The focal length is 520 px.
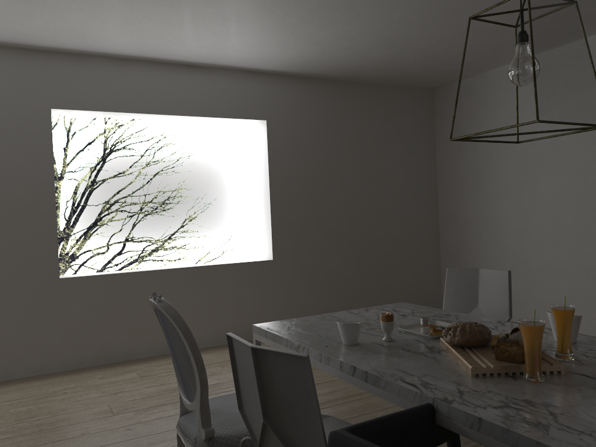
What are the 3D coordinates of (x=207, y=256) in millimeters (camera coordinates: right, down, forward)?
(-841, 306, 4796)

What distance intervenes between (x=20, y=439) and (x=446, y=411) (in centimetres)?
231

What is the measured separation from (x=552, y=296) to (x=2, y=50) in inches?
187

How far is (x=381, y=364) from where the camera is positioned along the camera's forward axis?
1.63 meters

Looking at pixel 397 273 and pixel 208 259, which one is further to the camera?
pixel 397 273

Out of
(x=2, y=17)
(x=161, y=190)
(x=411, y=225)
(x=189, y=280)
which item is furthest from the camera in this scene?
(x=411, y=225)

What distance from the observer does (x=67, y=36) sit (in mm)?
3556

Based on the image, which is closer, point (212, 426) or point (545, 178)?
point (212, 426)

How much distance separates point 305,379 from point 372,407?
1.79 metres

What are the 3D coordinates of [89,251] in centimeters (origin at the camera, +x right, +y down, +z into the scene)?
(-174, 24, 431)

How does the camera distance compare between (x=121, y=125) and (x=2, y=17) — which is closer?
(x=2, y=17)

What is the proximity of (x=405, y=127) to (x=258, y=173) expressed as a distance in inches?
64.2

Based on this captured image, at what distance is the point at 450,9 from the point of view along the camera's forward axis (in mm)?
3384

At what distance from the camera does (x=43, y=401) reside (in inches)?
124

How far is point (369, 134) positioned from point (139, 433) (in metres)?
3.57

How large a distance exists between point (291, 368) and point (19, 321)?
3.20 meters

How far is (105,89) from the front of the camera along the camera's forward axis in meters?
4.01

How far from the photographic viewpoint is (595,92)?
1.43 m

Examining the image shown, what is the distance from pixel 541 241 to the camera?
14.8 feet

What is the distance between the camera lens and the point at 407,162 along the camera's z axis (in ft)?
17.8

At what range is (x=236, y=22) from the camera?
3.43 meters

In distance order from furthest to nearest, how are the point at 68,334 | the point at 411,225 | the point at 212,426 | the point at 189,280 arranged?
the point at 411,225 → the point at 189,280 → the point at 68,334 → the point at 212,426

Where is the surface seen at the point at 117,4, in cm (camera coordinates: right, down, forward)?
(-108, -130, 307)
